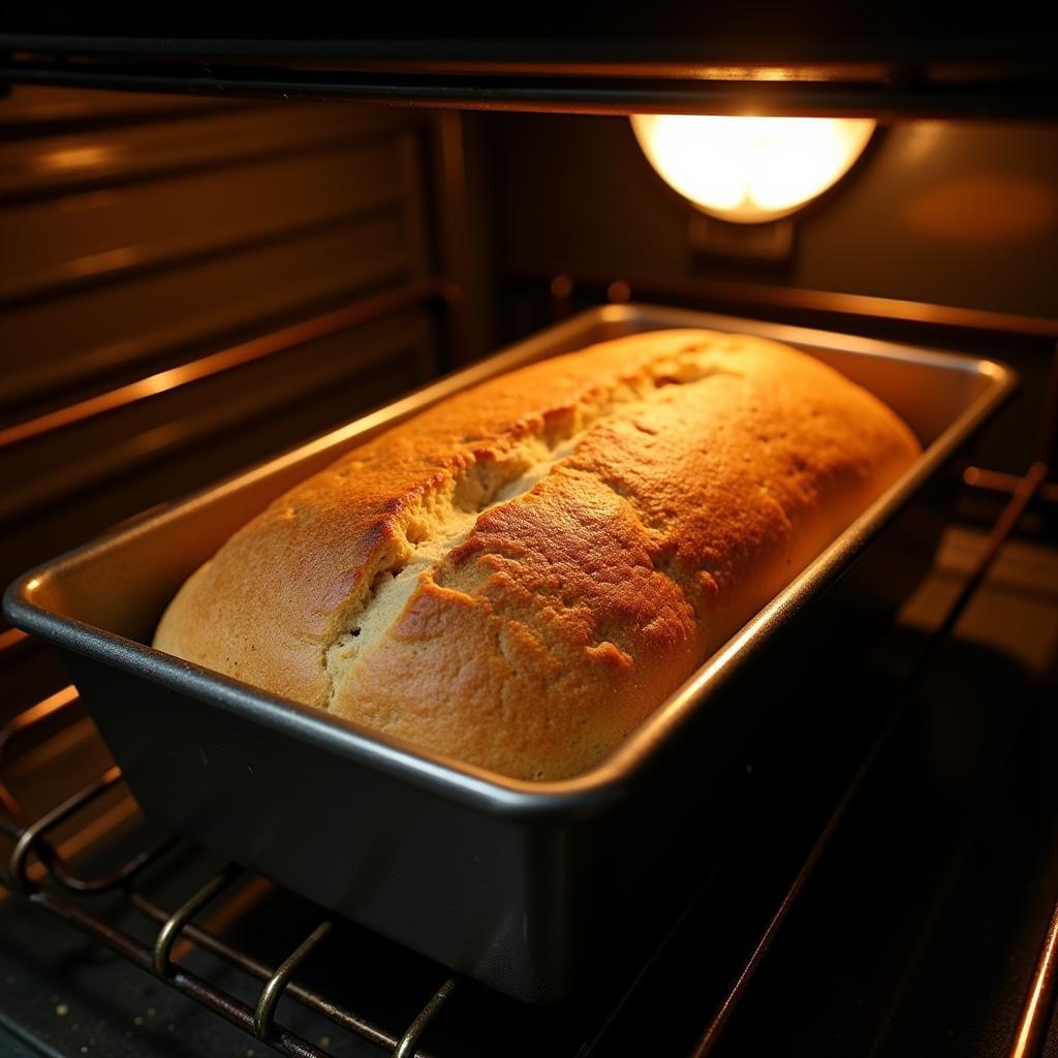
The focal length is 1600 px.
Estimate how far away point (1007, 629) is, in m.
0.545
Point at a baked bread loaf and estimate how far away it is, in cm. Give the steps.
Position in the image: (546, 547)
Edges: (160, 648), (895, 421)
Size in pixels = √((895 - 160)² + (648 - 421)²) = 769 px
Physical size ≈ 19.9 cm
Distance = focal length × physical size / size in pixels = 1600 × 19.9 / 769 = 41.4 cm
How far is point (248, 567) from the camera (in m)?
0.415
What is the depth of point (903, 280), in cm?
59.5
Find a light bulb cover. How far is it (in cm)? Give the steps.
Position in the image: (751, 159)
Edges: (648, 159), (854, 159)
Size in pixels = 854 - 648 = 206 px
Physical size ≈ 7.3 cm
Distance = focal length × physical size / size in pixels = 1600 × 7.3 / 206 = 56.7 cm
